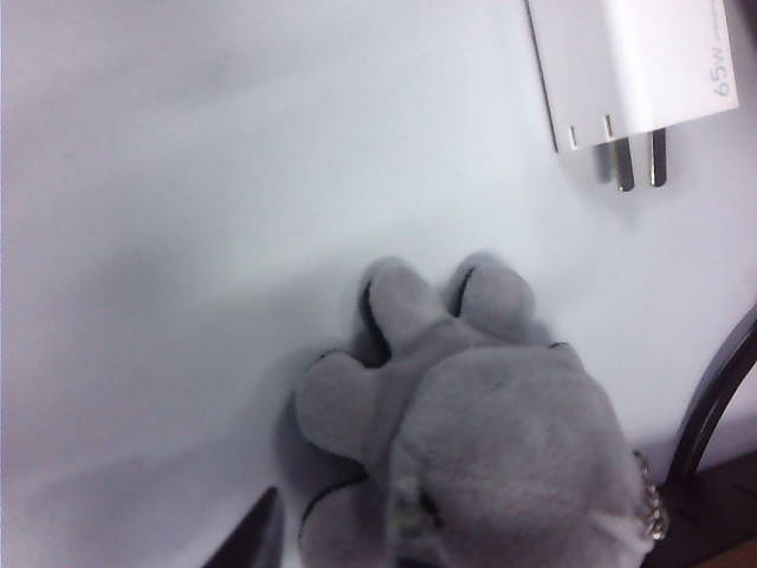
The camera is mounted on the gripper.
Tell me which way, left or right, the TCP should go for the octopus at column 497, row 450. -> right
In the end effector's frame, what displacement reaches the white charger at column 639, row 66? Give it in cm. -> right: 7.0 cm / up: 5.7 cm / forward: 8.1 cm
Vertical offset of the octopus at column 497, row 450 w.r.t. gripper axis, gripper frame. Give it in cm. -> up: 0.4 cm
Looking down the gripper's axis, how far ahead of the tips is the octopus at column 497, row 450? Give it in cm. -> about 0.6 cm
